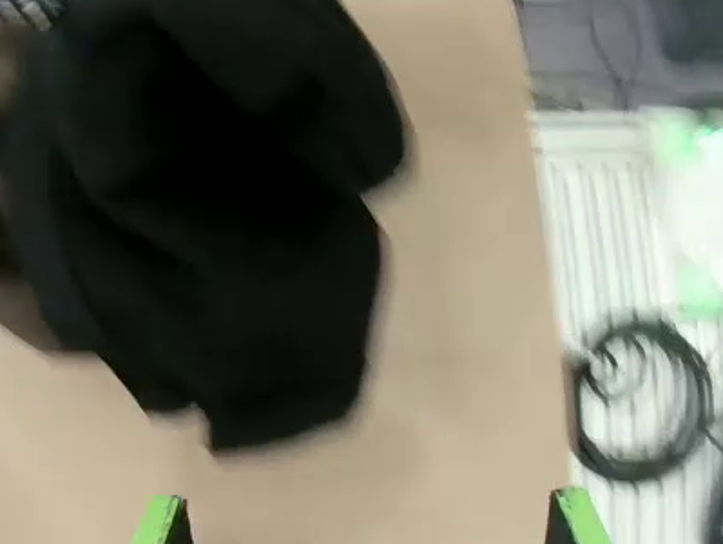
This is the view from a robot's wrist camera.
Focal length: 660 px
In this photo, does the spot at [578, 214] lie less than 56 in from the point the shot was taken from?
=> Yes
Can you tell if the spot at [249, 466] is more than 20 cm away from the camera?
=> Yes
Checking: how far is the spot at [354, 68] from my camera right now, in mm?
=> Somewhere near 259 mm.
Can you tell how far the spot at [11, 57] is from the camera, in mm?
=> Roughly 359 mm.
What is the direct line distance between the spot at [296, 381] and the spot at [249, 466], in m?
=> About 0.158 m apart.
